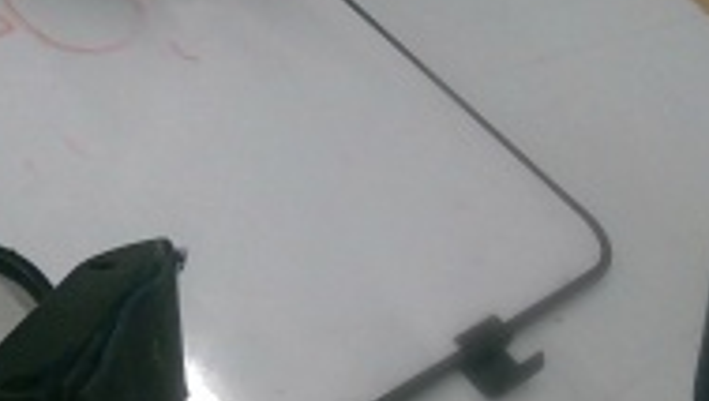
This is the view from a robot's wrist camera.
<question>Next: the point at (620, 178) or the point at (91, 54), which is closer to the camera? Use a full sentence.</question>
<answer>The nearer to the camera, of the point at (620, 178) and the point at (91, 54), is the point at (91, 54).</answer>
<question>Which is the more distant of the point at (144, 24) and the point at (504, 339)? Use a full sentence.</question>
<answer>Comparing the point at (144, 24) with the point at (504, 339), the object at greater depth is the point at (144, 24).</answer>
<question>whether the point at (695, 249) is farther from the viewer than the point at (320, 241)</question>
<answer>Yep.</answer>
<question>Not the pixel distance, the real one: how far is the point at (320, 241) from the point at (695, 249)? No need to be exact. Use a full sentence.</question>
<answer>The 3D distance between the point at (320, 241) and the point at (695, 249) comes to 5 inches.</answer>
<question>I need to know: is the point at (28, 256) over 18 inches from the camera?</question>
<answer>Nope.</answer>
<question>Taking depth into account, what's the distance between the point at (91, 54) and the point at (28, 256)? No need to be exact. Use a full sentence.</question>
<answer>The point at (28, 256) lies at a distance from the point at (91, 54) of about 3 inches.</answer>
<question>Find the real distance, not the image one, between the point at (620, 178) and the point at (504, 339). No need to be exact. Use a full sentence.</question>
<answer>The 3D distance between the point at (620, 178) and the point at (504, 339) comes to 4 inches.</answer>
